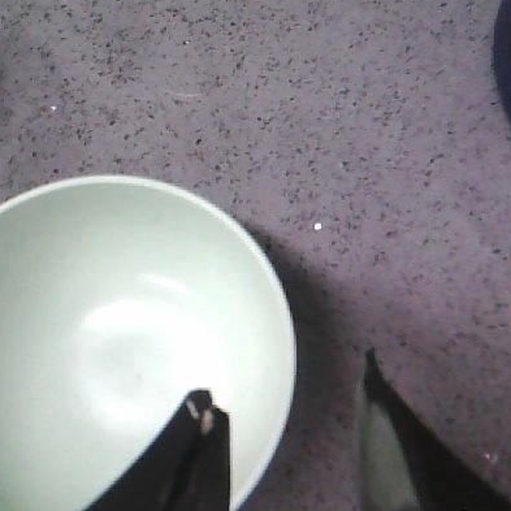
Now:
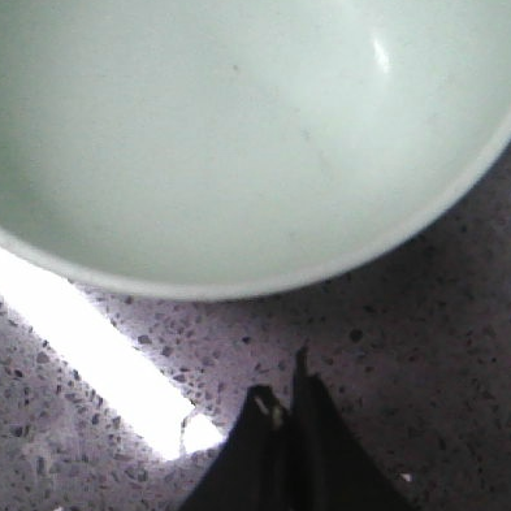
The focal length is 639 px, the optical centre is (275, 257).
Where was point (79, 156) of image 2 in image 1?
[38, 480]
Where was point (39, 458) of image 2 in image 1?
out of view
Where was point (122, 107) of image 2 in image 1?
[62, 432]
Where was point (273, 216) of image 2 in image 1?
hidden
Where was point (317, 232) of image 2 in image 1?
hidden
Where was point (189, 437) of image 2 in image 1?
out of view
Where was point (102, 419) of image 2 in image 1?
out of view
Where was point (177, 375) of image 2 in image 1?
out of view
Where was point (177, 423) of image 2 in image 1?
out of view
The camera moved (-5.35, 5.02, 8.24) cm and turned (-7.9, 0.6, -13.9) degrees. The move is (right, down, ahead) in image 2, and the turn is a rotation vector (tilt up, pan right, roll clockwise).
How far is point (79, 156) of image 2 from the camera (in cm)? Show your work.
In image 1: (38, 480)
Lens distortion: small
Corrected for the turn = (38, 480) rotated by (7.9, -0.6, 13.9) degrees = (3, 325)
Parallax in y = 325 - 156 = 169 px
Pixels from centre = 325 - 257 = 68 px
Depth = (focal length × move down - pixels from centre × move ahead) / parallax = (639 × 5.02 - 68 × 8.24) / 169 = (3207.78 - 560.32) / 169 = 2647.46 / 169 = 15.7 cm
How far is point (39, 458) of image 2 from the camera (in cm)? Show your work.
In image 1: out of view, so can't triangulate
Depth by eye ≈ 15.9 cm
